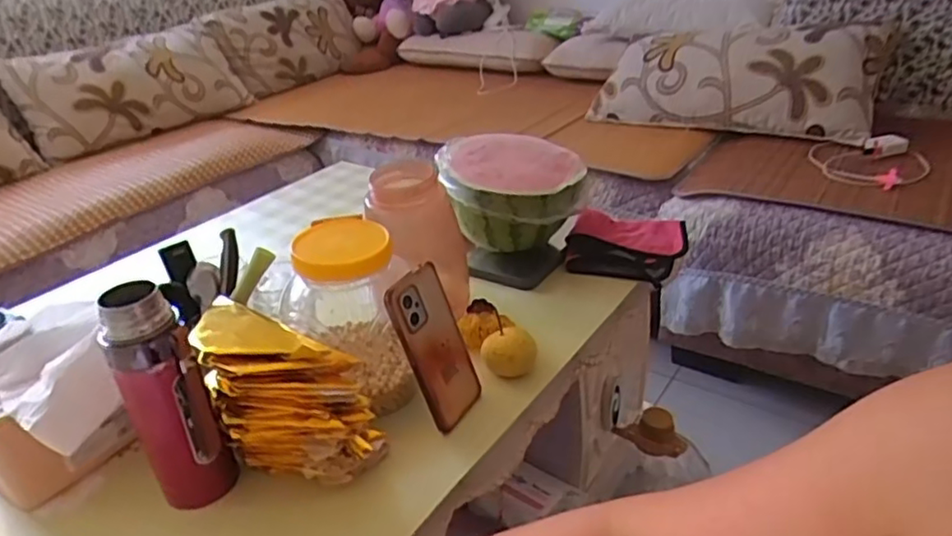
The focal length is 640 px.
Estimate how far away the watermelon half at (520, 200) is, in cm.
92.5
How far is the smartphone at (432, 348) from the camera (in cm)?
64.8
